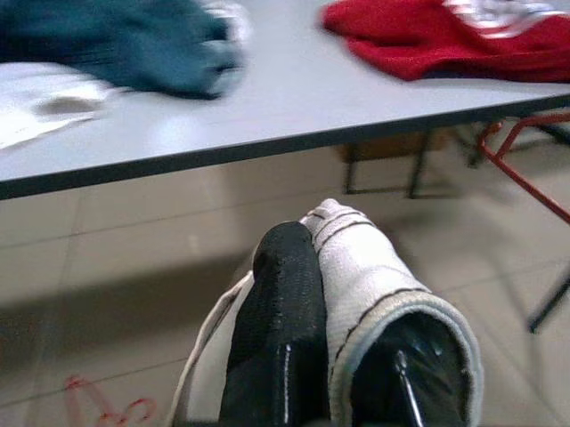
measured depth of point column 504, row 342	92.0 cm
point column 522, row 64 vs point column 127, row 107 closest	point column 127, row 107
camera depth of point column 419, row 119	33.9 cm
